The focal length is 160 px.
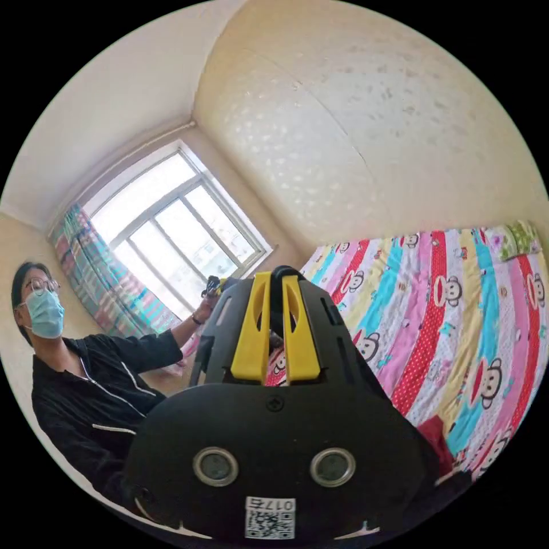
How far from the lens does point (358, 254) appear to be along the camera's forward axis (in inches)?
52.61

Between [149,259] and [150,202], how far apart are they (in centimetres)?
77.1

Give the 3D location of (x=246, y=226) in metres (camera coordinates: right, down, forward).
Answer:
(-0.390, -0.761, 2.188)

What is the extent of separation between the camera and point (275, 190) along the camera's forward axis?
174.7cm

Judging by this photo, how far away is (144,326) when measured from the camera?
130.2 cm

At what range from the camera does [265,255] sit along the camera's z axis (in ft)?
7.144

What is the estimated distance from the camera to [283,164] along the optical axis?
138.6cm

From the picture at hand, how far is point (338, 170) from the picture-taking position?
1.088 metres

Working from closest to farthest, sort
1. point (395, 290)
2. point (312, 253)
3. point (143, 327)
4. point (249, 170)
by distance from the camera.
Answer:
point (395, 290) < point (143, 327) < point (249, 170) < point (312, 253)

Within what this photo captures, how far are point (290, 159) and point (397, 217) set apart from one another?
1.103 m

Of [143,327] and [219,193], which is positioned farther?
[219,193]

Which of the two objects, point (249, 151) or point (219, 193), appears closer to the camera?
point (249, 151)

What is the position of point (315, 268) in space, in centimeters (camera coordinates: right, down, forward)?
(44.3, -12.5, 165.8)

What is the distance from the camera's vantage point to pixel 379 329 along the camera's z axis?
73.7cm

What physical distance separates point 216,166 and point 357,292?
2.194 m

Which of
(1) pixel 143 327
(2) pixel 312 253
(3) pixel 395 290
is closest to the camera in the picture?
(3) pixel 395 290

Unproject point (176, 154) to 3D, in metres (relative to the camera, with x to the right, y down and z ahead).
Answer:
(-1.439, -1.855, 1.669)

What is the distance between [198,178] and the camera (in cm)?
183.9

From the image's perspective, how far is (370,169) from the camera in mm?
898

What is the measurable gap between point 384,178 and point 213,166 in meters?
1.964

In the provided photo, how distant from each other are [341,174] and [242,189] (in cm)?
133.3

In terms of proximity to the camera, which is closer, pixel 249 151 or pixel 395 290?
pixel 395 290

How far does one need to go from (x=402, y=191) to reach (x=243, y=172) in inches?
72.27
